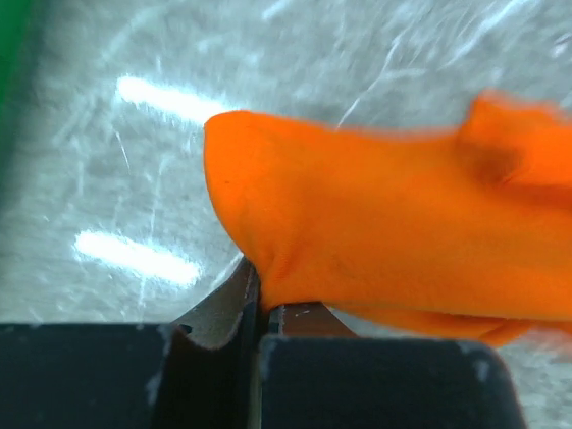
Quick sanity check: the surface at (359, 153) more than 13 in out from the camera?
No.
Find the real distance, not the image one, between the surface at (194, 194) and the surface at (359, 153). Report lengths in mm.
Approximately 105 mm.
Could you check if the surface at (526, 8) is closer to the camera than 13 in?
Yes.
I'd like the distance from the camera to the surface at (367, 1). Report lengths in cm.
Approximately 24.8 cm.
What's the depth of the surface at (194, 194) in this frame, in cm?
Approximately 25.1 cm.
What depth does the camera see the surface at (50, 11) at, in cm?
Approximately 23.5 cm.
